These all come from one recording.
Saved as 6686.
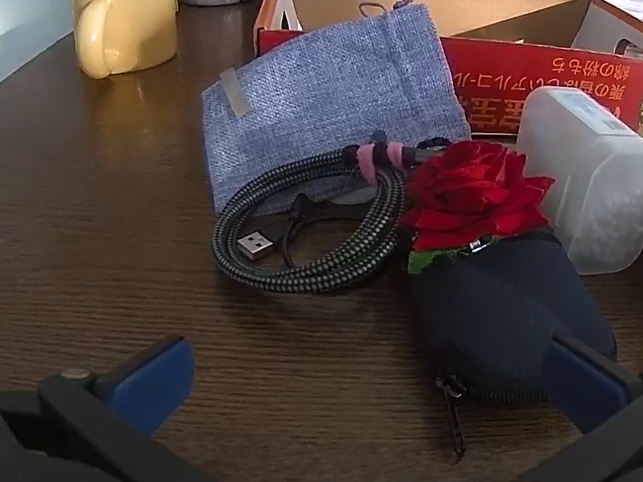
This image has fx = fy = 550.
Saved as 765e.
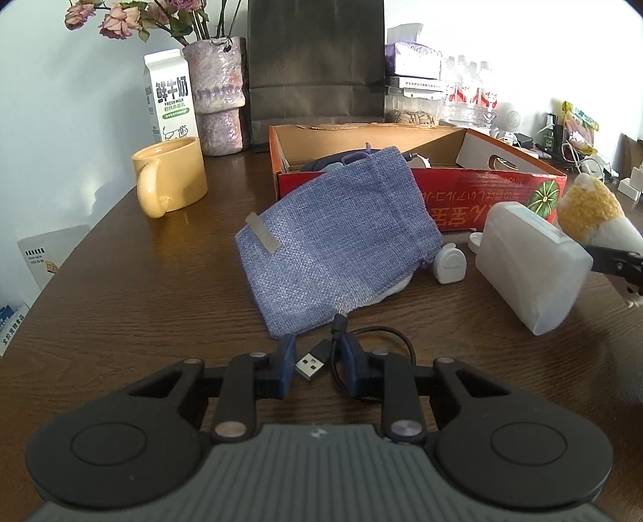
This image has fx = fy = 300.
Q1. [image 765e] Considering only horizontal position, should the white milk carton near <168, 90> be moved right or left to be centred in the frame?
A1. Right

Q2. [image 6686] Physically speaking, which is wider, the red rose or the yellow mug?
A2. The yellow mug

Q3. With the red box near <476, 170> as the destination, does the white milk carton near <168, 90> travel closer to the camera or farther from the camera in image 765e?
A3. Closer

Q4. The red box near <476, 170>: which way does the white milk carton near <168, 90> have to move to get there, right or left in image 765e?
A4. Right

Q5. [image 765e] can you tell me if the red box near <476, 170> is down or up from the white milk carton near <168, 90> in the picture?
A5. Down

